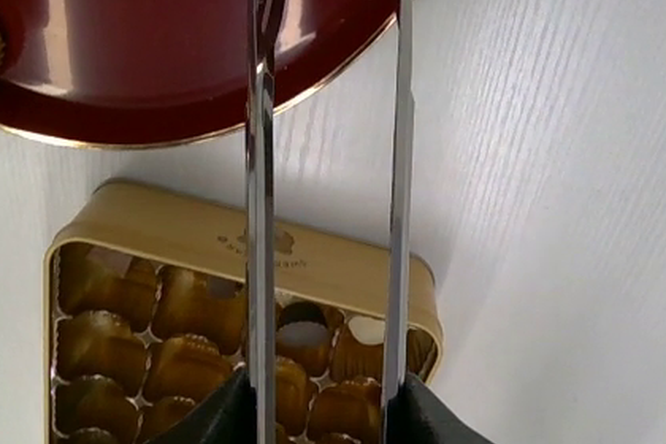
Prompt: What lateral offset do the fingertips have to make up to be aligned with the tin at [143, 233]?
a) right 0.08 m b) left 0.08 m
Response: b)

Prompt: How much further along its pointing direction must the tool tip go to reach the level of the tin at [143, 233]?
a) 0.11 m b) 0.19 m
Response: a)

